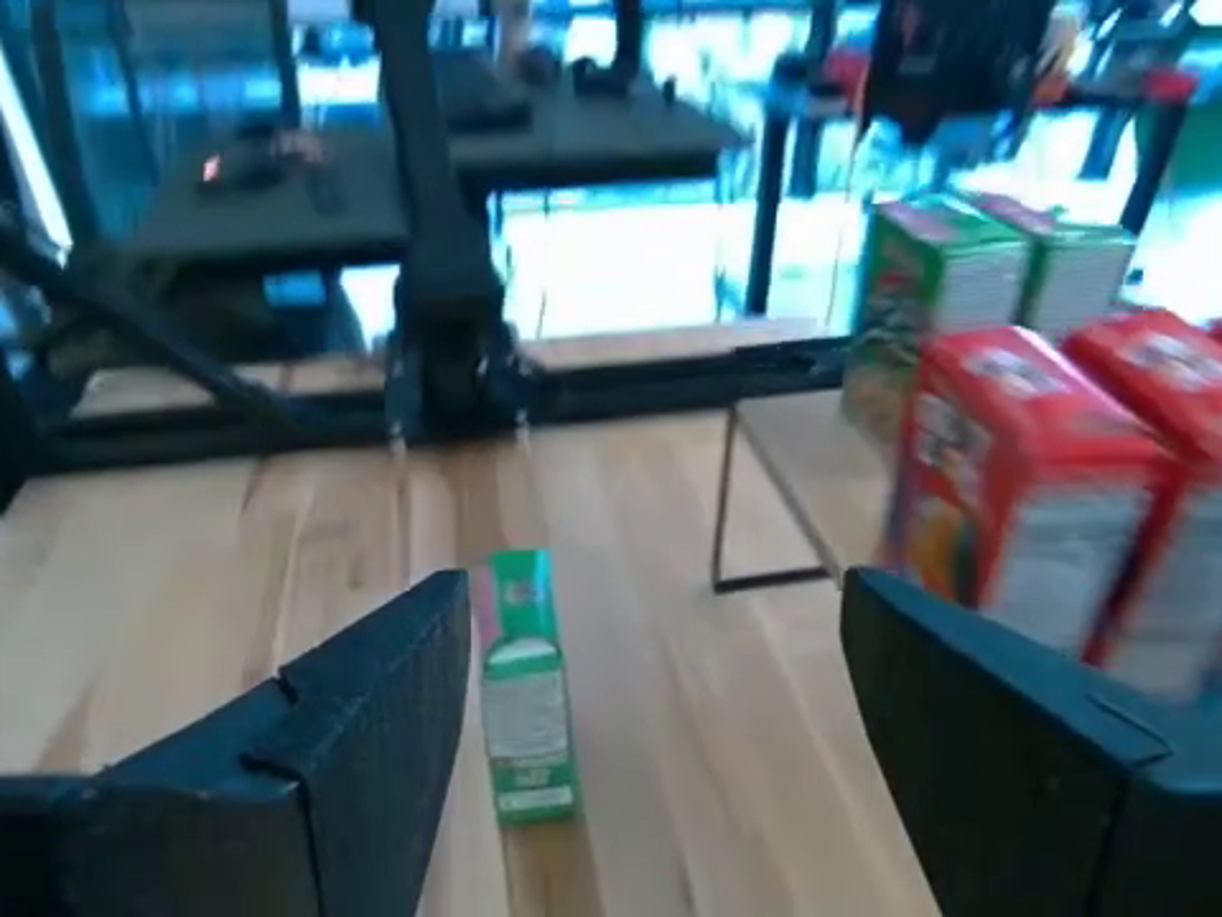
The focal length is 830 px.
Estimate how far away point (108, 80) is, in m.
1.63
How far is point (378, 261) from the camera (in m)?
1.01
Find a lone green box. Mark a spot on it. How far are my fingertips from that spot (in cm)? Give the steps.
Where the fingertips would meet: pixel (669, 600), depth ≈ 10.9 cm
Lone green box: pixel (520, 686), depth ≈ 35.7 cm
Forward = object depth - fingertip depth = 35.7 - 10.9 = 24.8 cm
Right of the fingertips ≈ -4.0 cm
Down from the fingertips ≈ 8.0 cm
Distance = √(forward² + right² + down²) = √(24.8² + (-4.0)² + 8.0²) = 26.4 cm
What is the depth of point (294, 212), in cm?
105.9
